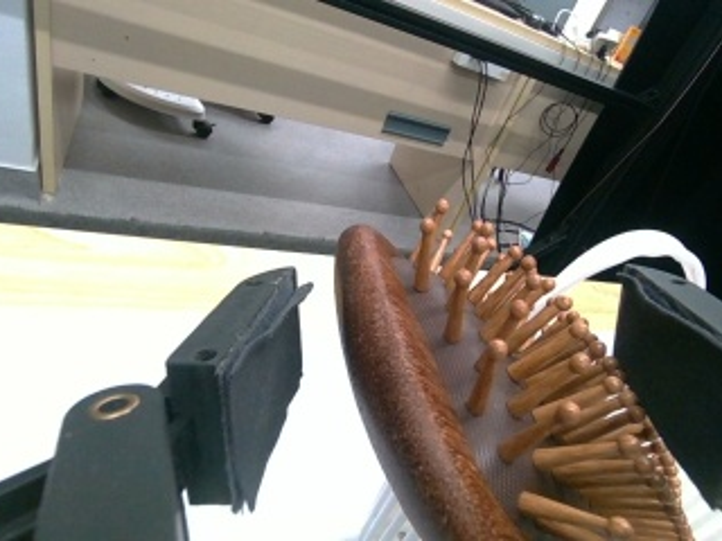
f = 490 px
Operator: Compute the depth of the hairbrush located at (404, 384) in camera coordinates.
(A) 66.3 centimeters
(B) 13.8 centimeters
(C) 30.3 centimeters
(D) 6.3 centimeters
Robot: (D) 6.3 centimeters
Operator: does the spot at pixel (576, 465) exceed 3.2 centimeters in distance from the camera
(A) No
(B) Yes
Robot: (B) Yes
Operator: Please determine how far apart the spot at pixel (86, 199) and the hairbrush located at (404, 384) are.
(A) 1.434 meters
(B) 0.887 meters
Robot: (A) 1.434 meters
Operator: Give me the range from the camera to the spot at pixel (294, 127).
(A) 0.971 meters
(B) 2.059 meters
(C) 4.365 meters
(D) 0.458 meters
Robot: (B) 2.059 meters
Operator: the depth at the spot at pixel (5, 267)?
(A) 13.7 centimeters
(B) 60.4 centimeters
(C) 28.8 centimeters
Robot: (C) 28.8 centimeters
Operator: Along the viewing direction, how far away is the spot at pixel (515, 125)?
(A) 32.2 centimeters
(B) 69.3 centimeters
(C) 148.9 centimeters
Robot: (C) 148.9 centimeters
